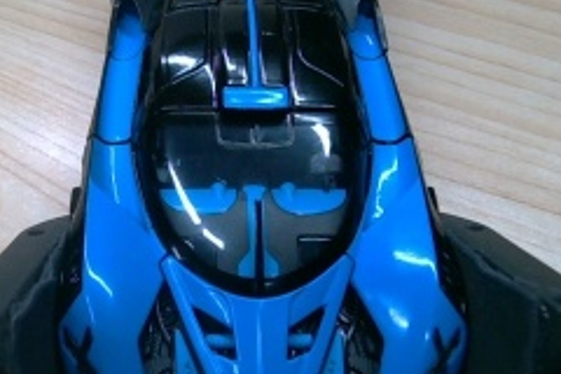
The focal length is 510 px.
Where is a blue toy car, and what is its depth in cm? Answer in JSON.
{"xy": [260, 328], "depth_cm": 7.0}
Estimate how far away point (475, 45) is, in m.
0.146
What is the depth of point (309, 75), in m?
0.084
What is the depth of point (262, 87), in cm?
8.1
